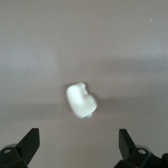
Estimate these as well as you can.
How far away from the viewer does the bun at x=81, y=100 sit?
A) 77 millimeters
B) 280 millimeters
C) 147 millimeters
Answer: B)
What's the 3D distance the bun at x=81, y=100 to pixel x=35, y=155?
A) 165 millimeters
B) 92 millimeters
C) 51 millimeters
D) 298 millimeters
Answer: A)
How far does the camera sit from pixel x=35, y=155?
A) 304 millimeters
B) 216 millimeters
C) 153 millimeters
D) 427 millimeters
Answer: A)
Which would the camera see as farther away: pixel x=138, y=154 or pixel x=14, y=137?
A) pixel x=138, y=154
B) pixel x=14, y=137
Answer: B)
How far would I have to move to get from pixel x=84, y=69 to pixel x=73, y=50 in a straight line?
A) 43 millimeters
B) 20 millimeters
Answer: A)
Please report the distance between the lens and pixel x=84, y=69.
A) 276 millimeters
B) 171 millimeters
Answer: A)
